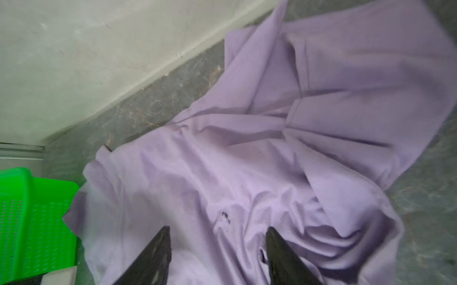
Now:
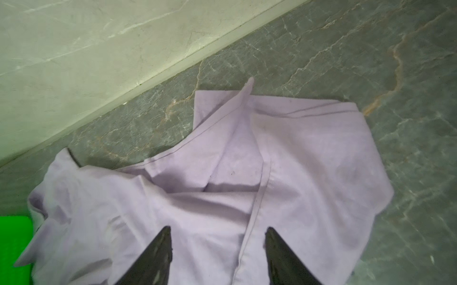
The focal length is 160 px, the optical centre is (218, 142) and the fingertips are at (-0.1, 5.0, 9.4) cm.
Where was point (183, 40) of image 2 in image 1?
[230, 1]
